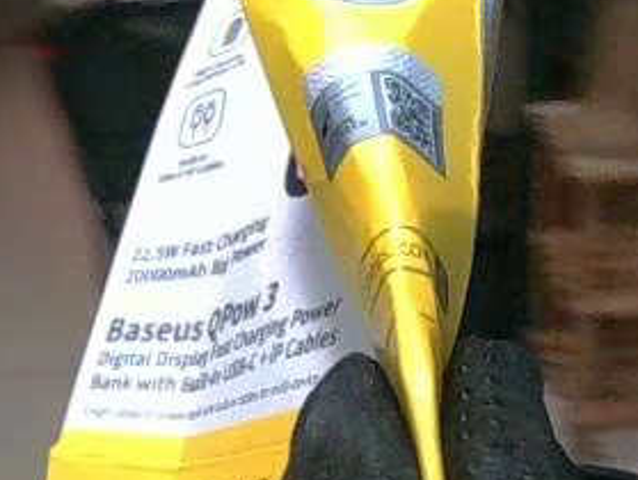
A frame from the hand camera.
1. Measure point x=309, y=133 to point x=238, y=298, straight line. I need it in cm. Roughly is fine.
Approx. 4 cm.
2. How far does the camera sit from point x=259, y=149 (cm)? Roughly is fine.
Approx. 16 cm.
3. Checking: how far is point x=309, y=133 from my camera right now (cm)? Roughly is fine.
Approx. 11 cm.
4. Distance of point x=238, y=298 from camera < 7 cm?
No.
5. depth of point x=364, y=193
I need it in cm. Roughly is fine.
Approx. 10 cm.
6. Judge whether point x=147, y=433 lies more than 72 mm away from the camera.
Yes.
